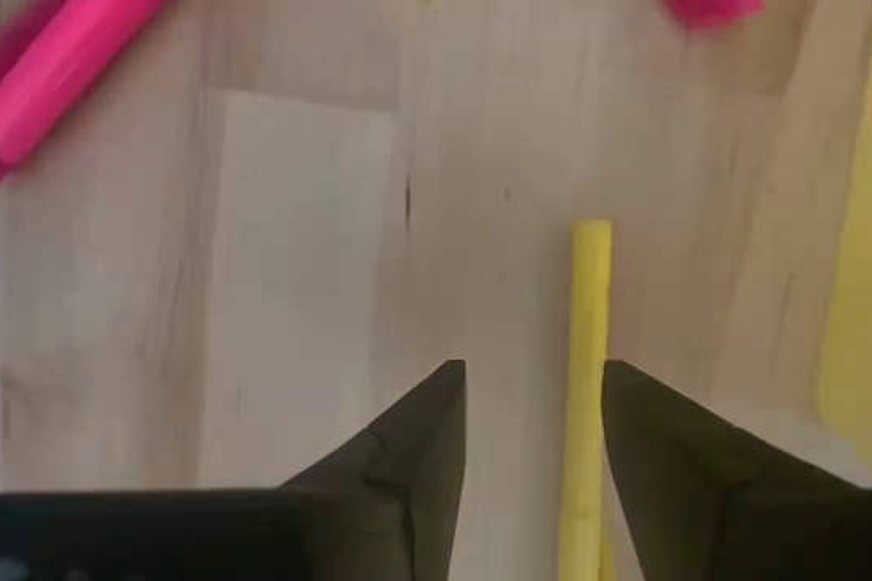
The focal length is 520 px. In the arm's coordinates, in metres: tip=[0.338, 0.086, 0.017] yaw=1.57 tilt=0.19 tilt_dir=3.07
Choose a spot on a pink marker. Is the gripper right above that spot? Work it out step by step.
Pink marker: at (44, 58)
Where the gripper would land: (527, 345)
Offset right in the image ~ -0.107 m
Offset up in the image ~ 0.068 m
Image right, in the arm's axes = (cos(yaw), sin(yaw)) = (cos(1.57), sin(1.57)) = (0.001, 1.000)
Image up, in the arm's axes = (-sin(yaw), cos(yaw)) = (-1.000, 0.001)
Move = offset right * image right + offset up * image up = -0.107 * (0.001, 1.000) + 0.068 * (-1.000, 0.001) = (-0.068, -0.107) m
New position = tip + move = (0.338, 0.086) + (-0.068, -0.107) = (0.270, -0.021) m
Length of the move = sqrt((-0.068)**2 + (-0.107)**2) = 0.127 m
Lined up (within 0.02 m)? 0.127 >= 0.02, so no
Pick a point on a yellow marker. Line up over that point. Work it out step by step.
Yellow marker: at (593, 233)
Where the gripper would land: (527, 345)
Offset right in the image ~ 0.015 m
Offset up in the image ~ 0.030 m
Image right, in the arm's axes = (cos(yaw), sin(yaw)) = (cos(1.57), sin(1.57)) = (0.001, 1.000)
Image up, in the arm's axes = (-sin(yaw), cos(yaw)) = (-1.000, 0.001)
Move = offset right * image right + offset up * image up = 0.015 * (0.001, 1.000) + 0.030 * (-1.000, 0.001) = (-0.030, 0.015) m
New position = tip + move = (0.338, 0.086) + (-0.030, 0.015) = (0.308, 0.101) m
Length of the move = sqrt((-0.030)**2 + 0.015**2) = 0.034 m
Already lined up (within 0.02 m)? 0.034 >= 0.02, so no
